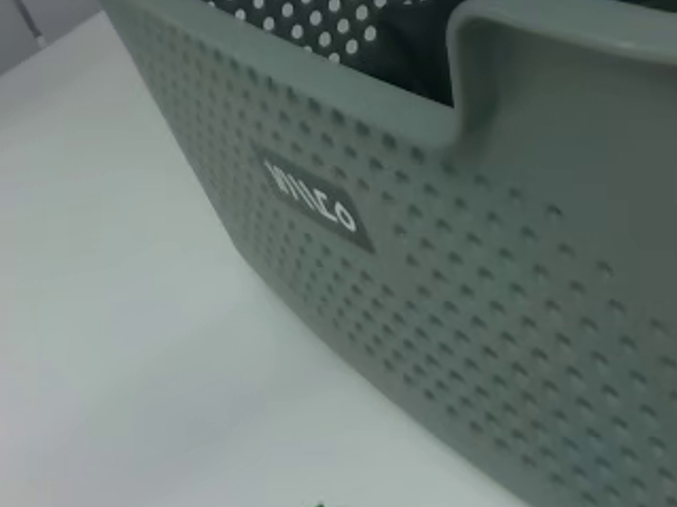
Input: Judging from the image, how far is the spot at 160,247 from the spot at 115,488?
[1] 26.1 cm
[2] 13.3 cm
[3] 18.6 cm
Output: 2
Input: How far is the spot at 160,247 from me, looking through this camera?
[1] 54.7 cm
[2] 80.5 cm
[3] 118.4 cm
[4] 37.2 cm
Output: 1
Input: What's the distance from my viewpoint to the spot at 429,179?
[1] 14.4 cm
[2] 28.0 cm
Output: 2
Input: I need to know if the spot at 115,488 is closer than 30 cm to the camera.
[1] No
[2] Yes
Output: 1
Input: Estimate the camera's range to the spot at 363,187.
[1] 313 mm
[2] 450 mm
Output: 1
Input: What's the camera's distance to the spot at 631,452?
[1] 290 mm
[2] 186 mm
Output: 1
